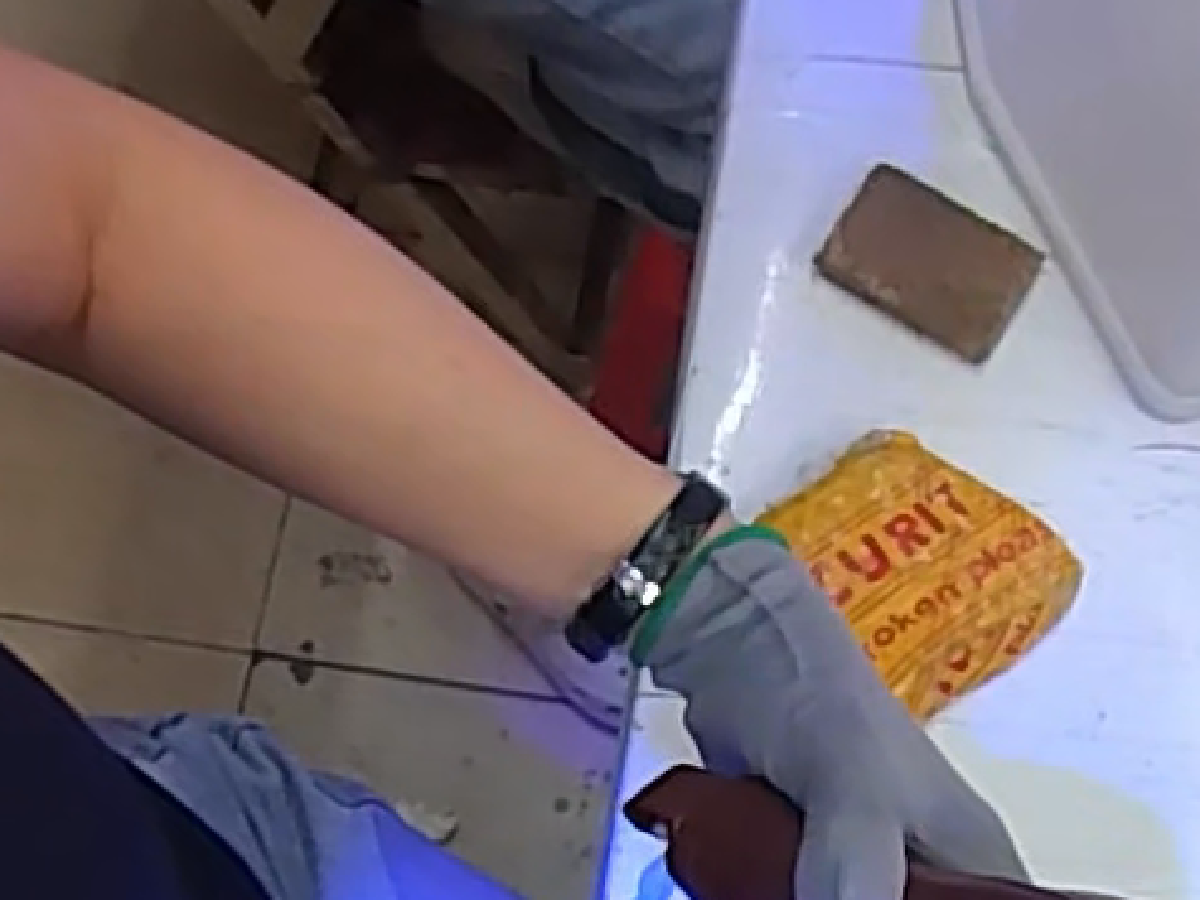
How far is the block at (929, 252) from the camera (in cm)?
56.5
